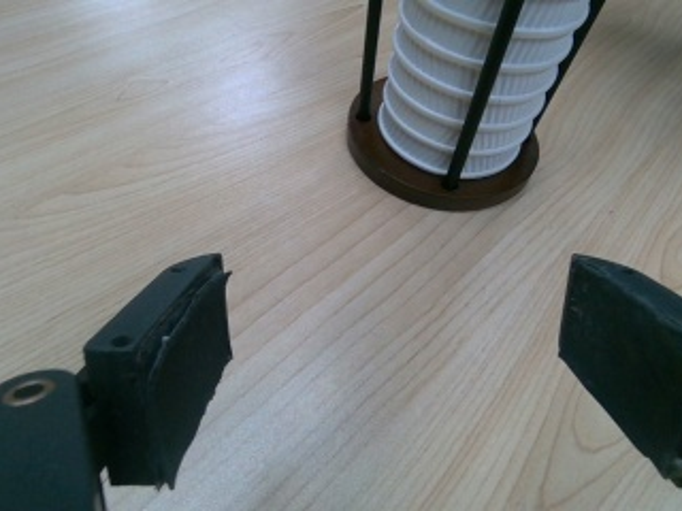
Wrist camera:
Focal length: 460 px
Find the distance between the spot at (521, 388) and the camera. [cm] Roughly 18.0 cm from the viewpoint.
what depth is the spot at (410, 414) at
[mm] I'd estimate 170 mm.
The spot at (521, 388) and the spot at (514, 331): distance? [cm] Somewhere around 2.5 cm.
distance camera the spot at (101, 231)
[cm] The camera is 20.7 cm from the spot at (101, 231).
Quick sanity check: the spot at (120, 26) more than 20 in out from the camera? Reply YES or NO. NO
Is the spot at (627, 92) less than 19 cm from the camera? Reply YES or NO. NO
